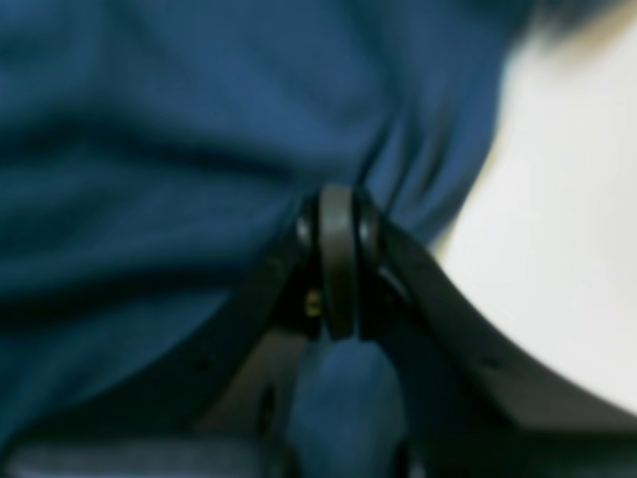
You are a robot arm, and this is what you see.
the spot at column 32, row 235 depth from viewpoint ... 0.16 metres
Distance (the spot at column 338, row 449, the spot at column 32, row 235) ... 0.16 metres
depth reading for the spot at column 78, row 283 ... 0.15 metres
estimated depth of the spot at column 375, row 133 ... 0.16 metres
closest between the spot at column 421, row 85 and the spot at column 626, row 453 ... the spot at column 626, row 453
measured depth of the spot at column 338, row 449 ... 0.16 metres
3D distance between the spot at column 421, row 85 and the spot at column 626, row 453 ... 0.15 metres
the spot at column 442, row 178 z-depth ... 0.16 metres
